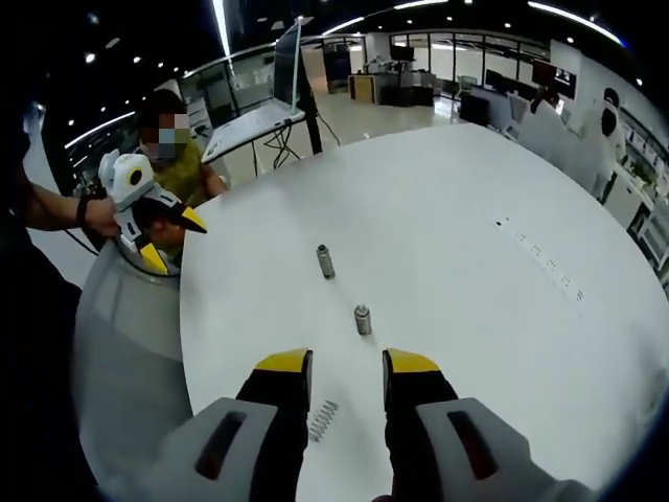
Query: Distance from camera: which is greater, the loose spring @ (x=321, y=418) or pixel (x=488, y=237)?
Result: Pixel (x=488, y=237).
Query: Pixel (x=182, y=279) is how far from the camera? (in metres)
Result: ~0.351 m.
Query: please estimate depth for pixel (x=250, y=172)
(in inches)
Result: ~93.7 in.
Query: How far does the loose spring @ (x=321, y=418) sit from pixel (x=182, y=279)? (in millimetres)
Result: ~358 mm.
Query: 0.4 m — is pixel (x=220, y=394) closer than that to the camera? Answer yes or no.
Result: Yes.
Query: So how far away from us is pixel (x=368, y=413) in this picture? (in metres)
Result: ~0.191 m.
